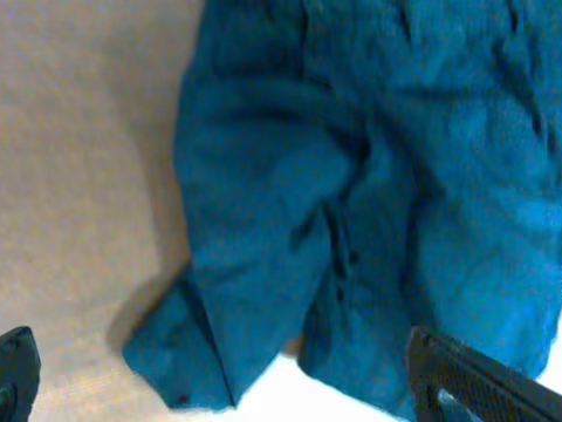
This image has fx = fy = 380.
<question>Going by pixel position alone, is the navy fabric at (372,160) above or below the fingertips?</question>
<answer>Above</answer>
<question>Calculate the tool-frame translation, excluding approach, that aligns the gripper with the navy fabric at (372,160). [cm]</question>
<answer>Right: 12.6 centimeters, down: 3.1 centimeters</answer>
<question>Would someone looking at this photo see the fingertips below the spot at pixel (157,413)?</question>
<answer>No</answer>
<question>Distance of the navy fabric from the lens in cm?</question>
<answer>32.3 centimeters</answer>
